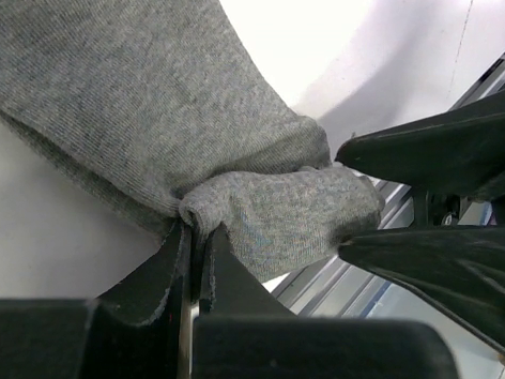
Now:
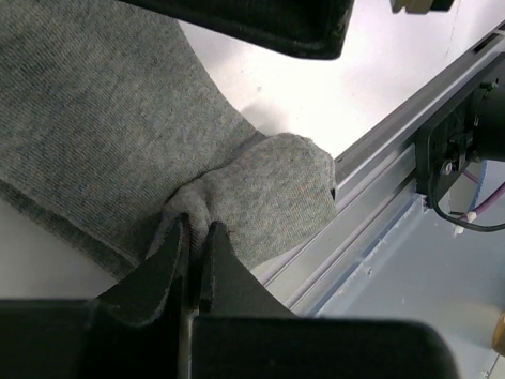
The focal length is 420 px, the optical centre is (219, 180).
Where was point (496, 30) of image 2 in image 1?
[504, 55]
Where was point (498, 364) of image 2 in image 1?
[503, 376]
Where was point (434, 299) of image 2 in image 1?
hidden
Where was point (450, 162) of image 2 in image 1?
[450, 214]
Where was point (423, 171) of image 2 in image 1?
[421, 224]
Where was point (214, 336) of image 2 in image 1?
on the gripper
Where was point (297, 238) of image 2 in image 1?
hidden
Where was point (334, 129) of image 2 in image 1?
hidden
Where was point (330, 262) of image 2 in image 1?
hidden
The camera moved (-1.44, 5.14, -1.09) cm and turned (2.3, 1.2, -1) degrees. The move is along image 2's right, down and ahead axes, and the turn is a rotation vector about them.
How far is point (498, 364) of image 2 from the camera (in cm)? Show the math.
In image 1: (503, 376)
Lens distortion: small
With the camera's turn undone = (503, 376) rotated by (-2.3, -1.2, 1) degrees = (492, 399)
Parallax in y = 399 - 364 = 35 px
Pixels from centre = 399 - 180 = 219 px
Depth = (focal length * move down - pixels from centre * move ahead) / parallax = (420 * 5.14 - 219 * (-1.09)) / 35 = (2158.8 - (-238.71)) / 35 = 2397.51 / 35 = 68.5 cm
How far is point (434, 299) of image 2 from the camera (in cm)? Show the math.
In image 1: hidden, so can't triangulate
Depth by eye ~ 40.2 cm
